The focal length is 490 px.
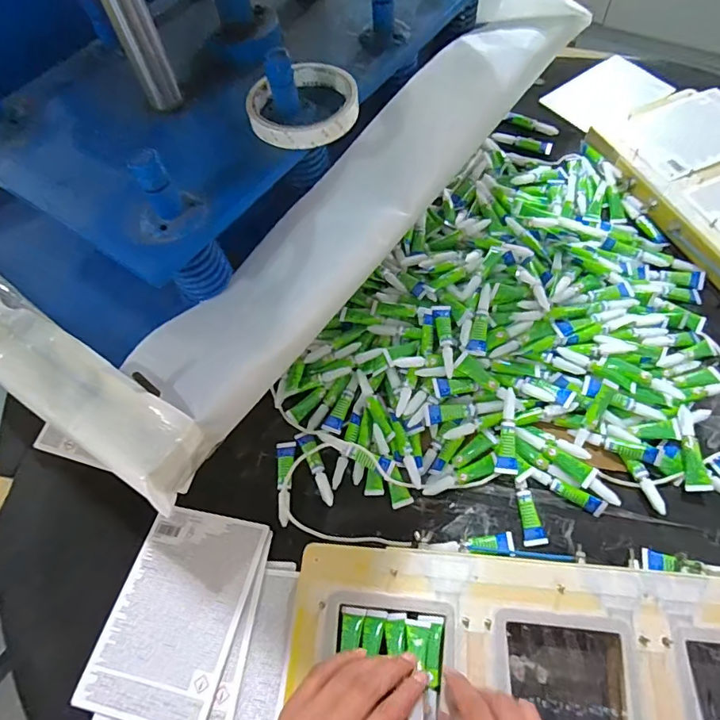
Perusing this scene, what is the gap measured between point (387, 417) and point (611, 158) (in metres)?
0.468

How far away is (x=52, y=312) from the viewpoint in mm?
395

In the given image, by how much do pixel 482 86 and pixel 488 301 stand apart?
21.6 cm

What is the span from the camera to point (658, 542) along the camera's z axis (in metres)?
0.451

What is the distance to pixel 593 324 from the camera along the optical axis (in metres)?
0.511

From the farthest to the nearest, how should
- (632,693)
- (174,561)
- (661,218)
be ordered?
(661,218)
(174,561)
(632,693)

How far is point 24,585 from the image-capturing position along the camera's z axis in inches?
18.02

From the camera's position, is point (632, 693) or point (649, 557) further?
point (649, 557)

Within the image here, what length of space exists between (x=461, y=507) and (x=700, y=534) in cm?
21.6

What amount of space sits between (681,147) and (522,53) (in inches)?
10.06

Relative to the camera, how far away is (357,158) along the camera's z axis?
434 mm

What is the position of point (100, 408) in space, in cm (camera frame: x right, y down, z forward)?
(-19.3, 3.6, 36.5)

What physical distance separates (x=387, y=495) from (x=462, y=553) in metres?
0.088

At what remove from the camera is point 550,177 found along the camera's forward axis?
0.634 meters

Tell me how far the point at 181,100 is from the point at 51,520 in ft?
1.362

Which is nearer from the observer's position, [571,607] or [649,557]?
[571,607]

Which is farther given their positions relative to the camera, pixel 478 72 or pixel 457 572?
pixel 478 72

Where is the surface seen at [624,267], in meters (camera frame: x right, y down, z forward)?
(0.306, -0.107, 0.567)

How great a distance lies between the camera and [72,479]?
49.4cm

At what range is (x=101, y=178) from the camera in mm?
390

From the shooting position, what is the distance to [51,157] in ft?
1.324

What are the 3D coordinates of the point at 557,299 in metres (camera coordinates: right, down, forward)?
(0.208, -0.064, 0.517)

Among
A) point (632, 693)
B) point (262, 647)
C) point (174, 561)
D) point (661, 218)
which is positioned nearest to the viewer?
point (632, 693)
